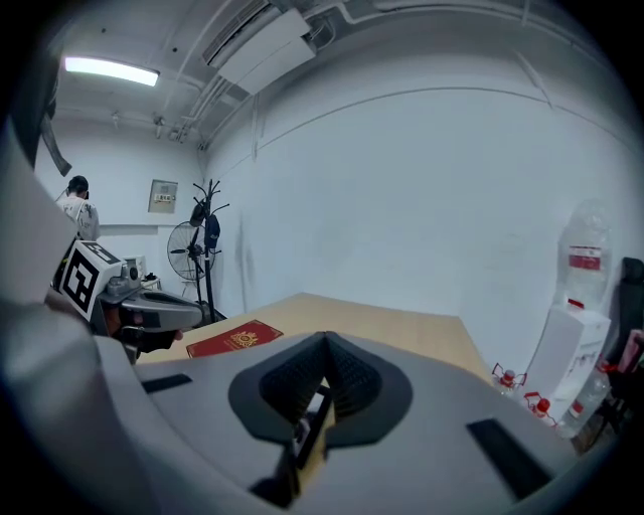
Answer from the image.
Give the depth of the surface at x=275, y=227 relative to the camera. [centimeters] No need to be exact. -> Depth: 122 centimeters.
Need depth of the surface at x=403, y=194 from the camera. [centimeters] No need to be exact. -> Depth: 72 centimeters.
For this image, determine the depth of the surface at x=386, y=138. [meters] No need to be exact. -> Its depth is about 0.72 meters.
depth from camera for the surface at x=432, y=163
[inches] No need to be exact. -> I'd say 24 inches.
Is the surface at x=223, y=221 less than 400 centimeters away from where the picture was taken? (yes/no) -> yes
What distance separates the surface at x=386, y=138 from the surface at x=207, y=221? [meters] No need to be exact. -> They're about 1.53 meters apart.
